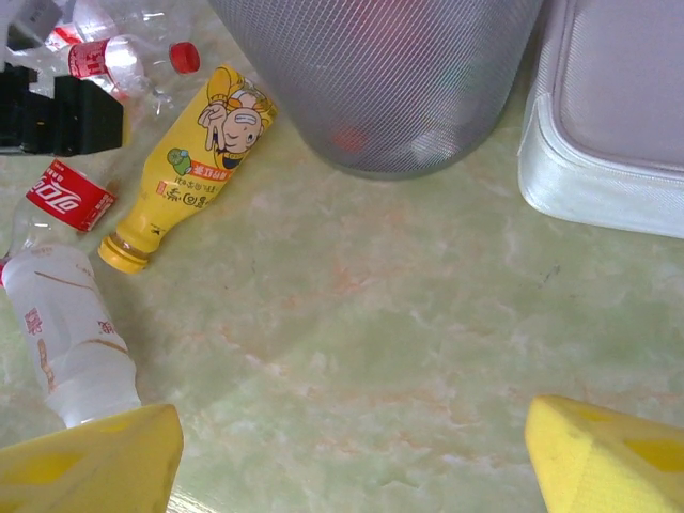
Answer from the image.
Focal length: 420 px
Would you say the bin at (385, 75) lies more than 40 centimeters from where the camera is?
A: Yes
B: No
B: No
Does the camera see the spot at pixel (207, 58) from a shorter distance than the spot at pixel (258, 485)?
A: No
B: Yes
A: No
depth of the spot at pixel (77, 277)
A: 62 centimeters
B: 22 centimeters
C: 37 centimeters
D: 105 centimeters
C: 37 centimeters
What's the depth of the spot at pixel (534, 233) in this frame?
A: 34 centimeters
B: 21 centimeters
A: 34 centimeters
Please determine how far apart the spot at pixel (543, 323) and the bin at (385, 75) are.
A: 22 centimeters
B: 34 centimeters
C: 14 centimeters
A: 22 centimeters
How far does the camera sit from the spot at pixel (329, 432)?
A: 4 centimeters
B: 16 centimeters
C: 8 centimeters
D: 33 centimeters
D: 33 centimeters
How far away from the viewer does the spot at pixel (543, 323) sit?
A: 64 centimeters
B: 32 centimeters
B: 32 centimeters
